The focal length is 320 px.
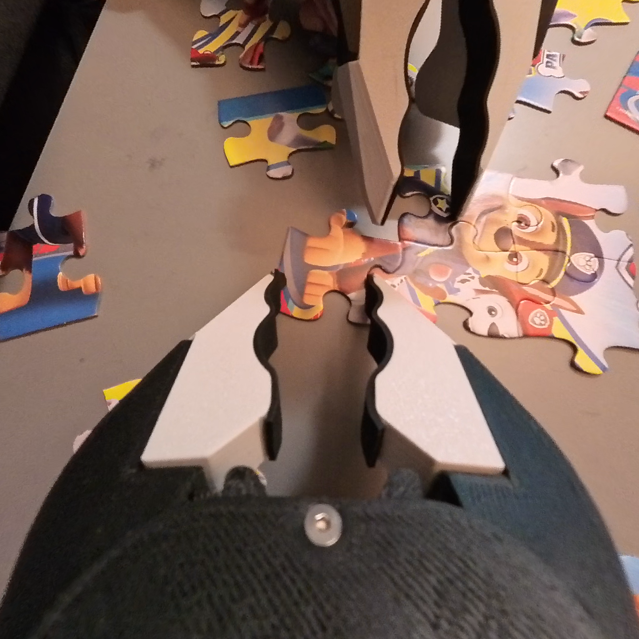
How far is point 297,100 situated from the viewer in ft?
0.58

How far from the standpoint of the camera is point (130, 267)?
0.16 metres

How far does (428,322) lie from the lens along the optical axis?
10.1 centimetres

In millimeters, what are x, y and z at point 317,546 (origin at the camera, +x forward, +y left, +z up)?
(50, 0, -34)

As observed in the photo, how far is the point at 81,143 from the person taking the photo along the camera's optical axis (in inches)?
6.82

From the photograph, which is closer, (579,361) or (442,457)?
(442,457)

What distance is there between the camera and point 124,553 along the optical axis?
4.9 cm

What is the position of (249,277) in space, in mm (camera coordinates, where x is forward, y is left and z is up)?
(158, 34, 22)

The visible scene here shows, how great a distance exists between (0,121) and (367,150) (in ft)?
0.61

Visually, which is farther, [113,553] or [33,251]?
[33,251]

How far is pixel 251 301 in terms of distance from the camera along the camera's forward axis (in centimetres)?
11.0

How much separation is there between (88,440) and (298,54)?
22.0 centimetres

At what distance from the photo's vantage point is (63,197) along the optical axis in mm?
167

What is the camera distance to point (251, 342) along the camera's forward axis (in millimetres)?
93

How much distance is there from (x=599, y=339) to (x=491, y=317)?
5.1 centimetres

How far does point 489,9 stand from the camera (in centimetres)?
10.9

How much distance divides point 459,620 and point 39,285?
20.0 cm

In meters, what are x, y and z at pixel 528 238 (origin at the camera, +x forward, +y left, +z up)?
(0.159, -0.107, 0.042)

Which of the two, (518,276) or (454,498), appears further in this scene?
(518,276)

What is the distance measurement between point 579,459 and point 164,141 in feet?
0.84

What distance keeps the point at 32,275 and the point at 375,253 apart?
0.17 m
